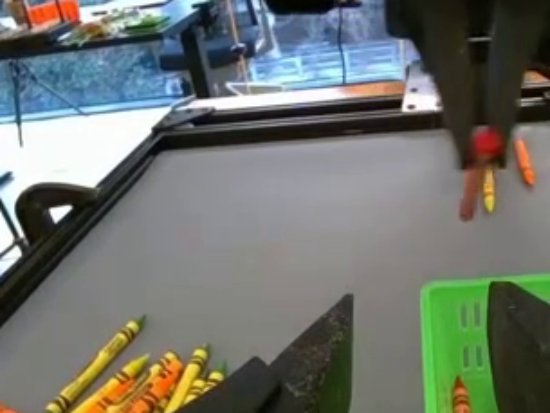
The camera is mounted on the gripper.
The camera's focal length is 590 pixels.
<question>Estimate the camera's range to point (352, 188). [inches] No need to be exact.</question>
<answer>21in.</answer>
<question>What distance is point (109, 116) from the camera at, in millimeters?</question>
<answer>3712mm.</answer>
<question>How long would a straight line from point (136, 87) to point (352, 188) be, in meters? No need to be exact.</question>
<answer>3.27m.</answer>
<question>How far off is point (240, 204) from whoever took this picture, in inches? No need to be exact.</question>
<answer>21in.</answer>
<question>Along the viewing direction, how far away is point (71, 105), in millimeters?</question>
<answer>3713mm.</answer>
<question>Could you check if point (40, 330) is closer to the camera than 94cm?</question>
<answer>Yes.</answer>
